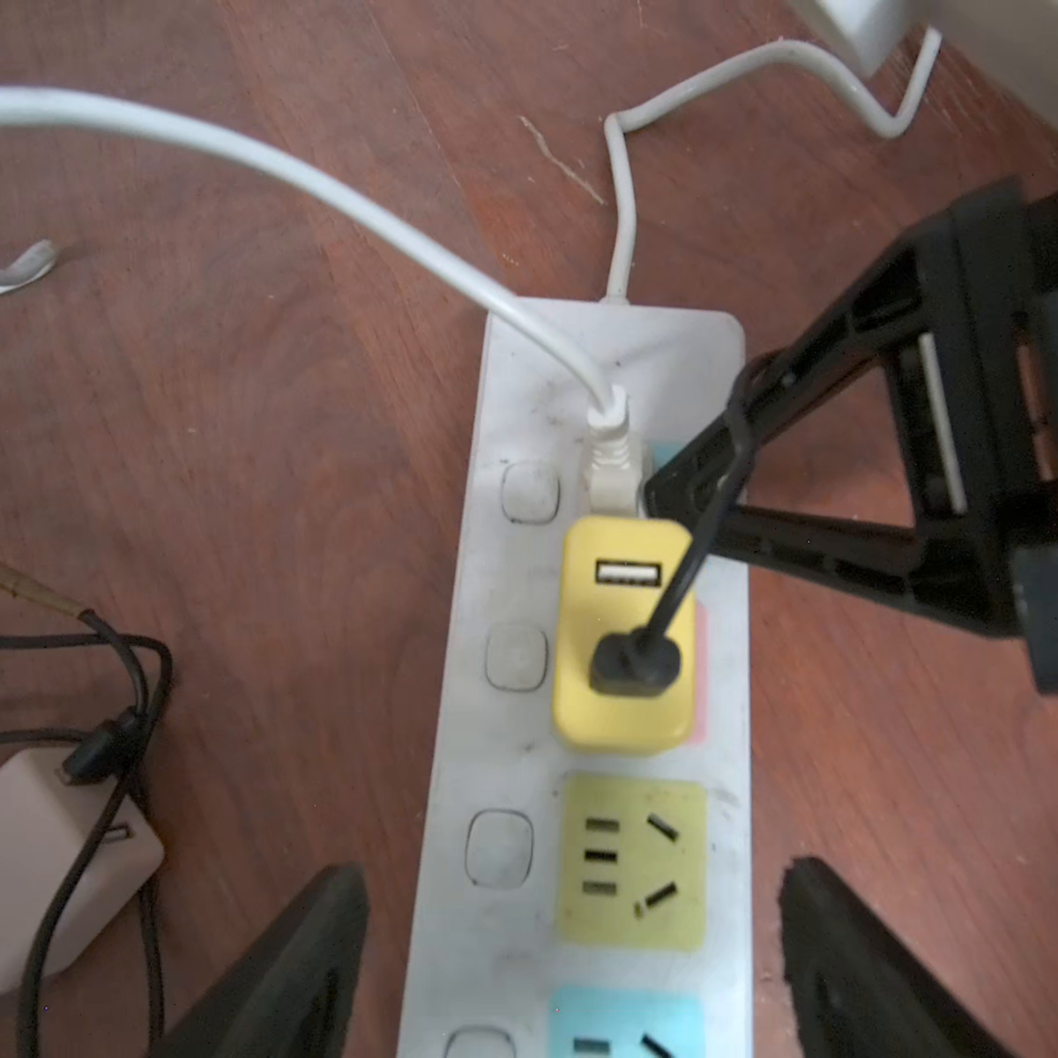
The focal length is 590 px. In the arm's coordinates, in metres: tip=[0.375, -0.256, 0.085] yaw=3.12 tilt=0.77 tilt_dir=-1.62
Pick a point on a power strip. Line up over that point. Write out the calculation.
Power strip: pixel (504, 751)
Going straight down, the gripper lands at: (578, 824)
Offset right in the image ≈ -0.017 m
Offset up in the image ≈ 0.015 m
Image right, in the arm's axes = (cos(yaw), sin(yaw)) = (cos(3.12), sin(3.12)) = (-1.000, 0.022)
Image up, in the arm's axes = (-sin(yaw), cos(yaw)) = (-0.022, -1.000)
Move = offset right · image right + offset up · image up = -0.017 · (-1.000, 0.022) + 0.015 · (-0.022, -1.000) = (0.017, -0.015) m
New position = tip + move = (0.375, -0.256) + (0.017, -0.015) = (0.392, -0.271) m
Length of the move = √(0.017² + (-0.015)²) = 0.023 m
Already lined up (within 0.02 m)? 0.023 ≥ 0.02, so no
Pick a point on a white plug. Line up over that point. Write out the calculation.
White plug: pixel (610, 447)
Going straight down, the gripper lands at: (578, 824)
Offset right in the image ≈ 0.007 m
Offset up in the image ≈ 0.081 m
Image right, in the arm's axes = (cos(yaw), sin(yaw)) = (cos(3.12), sin(3.12)) = (-1.000, 0.022)
Image up, in the arm's axes = (-sin(yaw), cos(yaw)) = (-0.022, -1.000)
Move = offset right · image right + offset up · image up = 0.007 · (-1.000, 0.022) + 0.081 · (-0.022, -1.000) = (-0.009, -0.081) m
New position = tip + move = (0.375, -0.256) + (-0.009, -0.081) = (0.366, -0.337) m
Length of the move = √((-0.009)² + (-0.081)²) = 0.081 m
Already lined up (within 0.02 m)? 0.081 ≥ 0.02, so no
